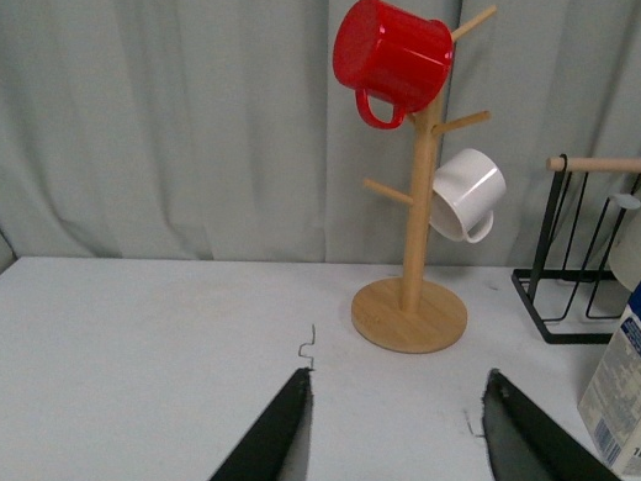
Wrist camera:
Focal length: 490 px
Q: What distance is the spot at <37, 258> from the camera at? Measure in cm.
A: 66.2 centimeters.
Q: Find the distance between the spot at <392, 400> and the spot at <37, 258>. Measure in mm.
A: 509 millimeters.
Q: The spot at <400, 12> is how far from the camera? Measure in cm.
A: 35.8 centimeters.
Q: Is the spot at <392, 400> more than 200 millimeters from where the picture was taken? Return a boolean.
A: True
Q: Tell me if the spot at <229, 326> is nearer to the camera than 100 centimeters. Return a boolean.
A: True
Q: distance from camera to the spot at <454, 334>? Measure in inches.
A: 19.2 inches.
